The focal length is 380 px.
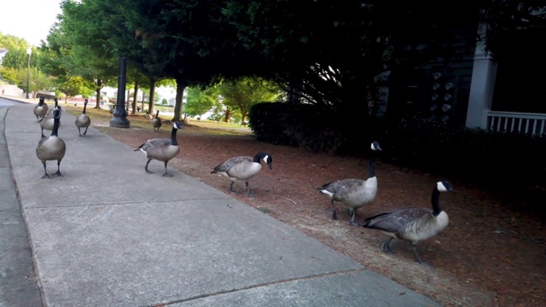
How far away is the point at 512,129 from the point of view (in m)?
10.3

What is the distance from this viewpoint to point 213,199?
6.20 m

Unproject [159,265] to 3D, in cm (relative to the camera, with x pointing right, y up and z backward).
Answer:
(-107, -106, -362)

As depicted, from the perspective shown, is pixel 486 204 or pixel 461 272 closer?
pixel 461 272

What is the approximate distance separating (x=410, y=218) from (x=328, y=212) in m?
1.92

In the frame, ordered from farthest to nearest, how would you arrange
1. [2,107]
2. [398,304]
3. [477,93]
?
1. [2,107]
2. [477,93]
3. [398,304]

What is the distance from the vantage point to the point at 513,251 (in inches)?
205

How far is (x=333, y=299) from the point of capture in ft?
10.8

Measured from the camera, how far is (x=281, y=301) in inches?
125

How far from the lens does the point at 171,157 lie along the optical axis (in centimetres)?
741

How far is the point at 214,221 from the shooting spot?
5.07 metres

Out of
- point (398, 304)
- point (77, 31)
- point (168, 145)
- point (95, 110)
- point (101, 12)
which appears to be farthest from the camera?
point (95, 110)

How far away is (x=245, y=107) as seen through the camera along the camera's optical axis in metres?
34.2

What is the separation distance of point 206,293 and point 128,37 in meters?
12.0

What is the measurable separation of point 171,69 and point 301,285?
450 inches

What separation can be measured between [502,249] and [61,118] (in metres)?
19.0

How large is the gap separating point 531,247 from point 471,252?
3.66 feet

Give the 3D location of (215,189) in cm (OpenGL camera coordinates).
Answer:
(-104, -65, -692)

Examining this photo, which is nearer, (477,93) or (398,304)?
(398,304)

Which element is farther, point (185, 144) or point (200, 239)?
point (185, 144)

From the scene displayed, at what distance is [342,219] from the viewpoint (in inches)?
232

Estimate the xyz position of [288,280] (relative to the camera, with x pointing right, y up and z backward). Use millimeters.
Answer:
(147, -1178, -3568)

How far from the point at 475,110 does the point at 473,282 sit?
9.16m
